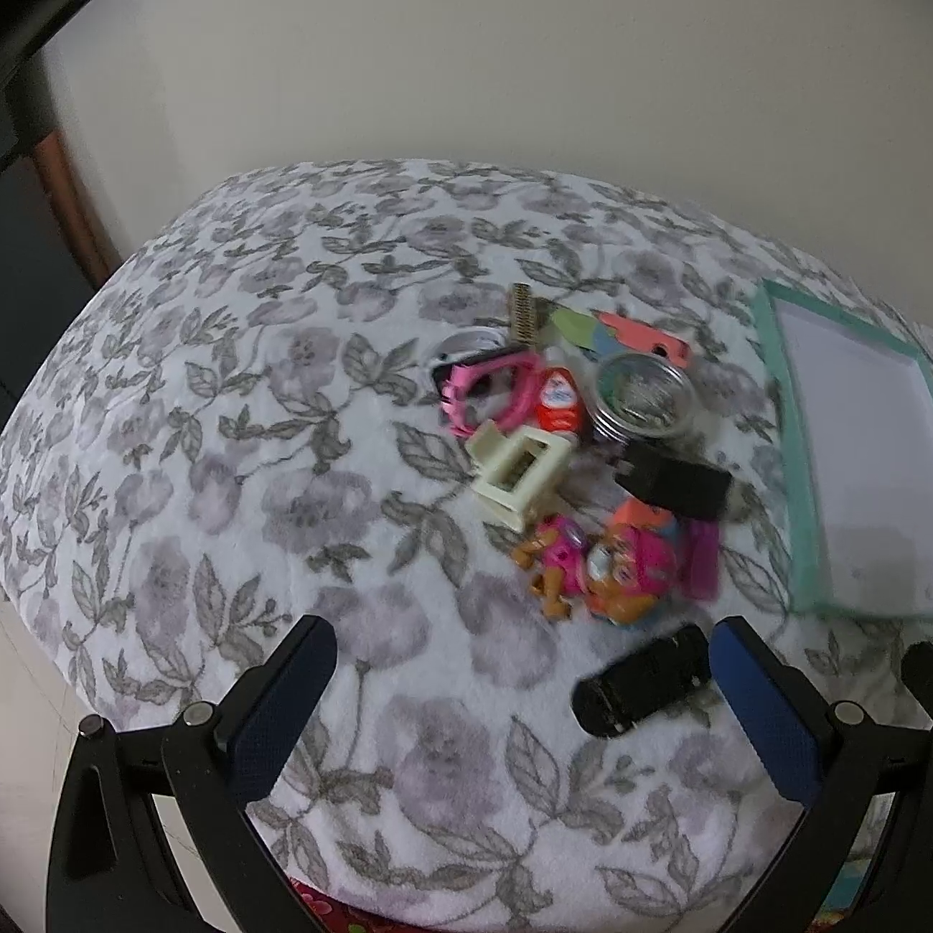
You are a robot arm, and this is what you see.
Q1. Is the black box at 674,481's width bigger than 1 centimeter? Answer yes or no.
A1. yes

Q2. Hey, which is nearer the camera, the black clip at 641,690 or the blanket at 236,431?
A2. the black clip

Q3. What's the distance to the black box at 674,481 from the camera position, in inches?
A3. 8.4 inches

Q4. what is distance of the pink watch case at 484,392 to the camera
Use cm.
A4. 28.3 centimeters

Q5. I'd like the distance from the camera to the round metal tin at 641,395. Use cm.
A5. 25.9 centimeters

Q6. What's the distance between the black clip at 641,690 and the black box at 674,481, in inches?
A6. 4.1 inches

